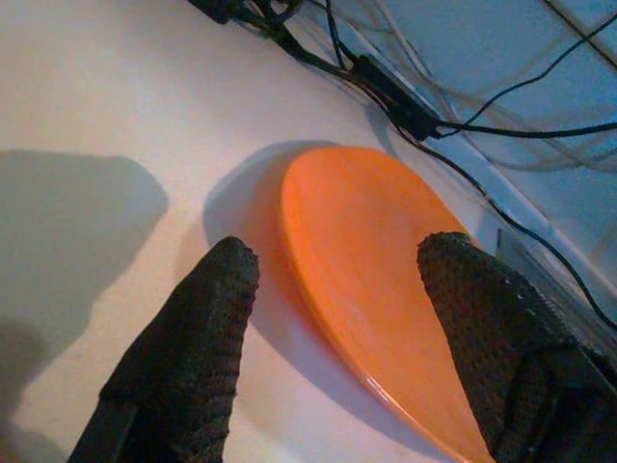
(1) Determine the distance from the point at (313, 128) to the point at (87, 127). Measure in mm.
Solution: approx. 175 mm
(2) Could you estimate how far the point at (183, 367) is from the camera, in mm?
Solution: approx. 61 mm
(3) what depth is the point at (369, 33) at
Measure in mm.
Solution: approx. 510 mm
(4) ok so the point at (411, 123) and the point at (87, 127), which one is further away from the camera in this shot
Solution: the point at (411, 123)
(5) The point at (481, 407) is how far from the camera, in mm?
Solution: approx. 72 mm
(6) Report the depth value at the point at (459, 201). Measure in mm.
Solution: approx. 426 mm
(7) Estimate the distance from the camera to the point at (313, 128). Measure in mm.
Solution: approx. 306 mm
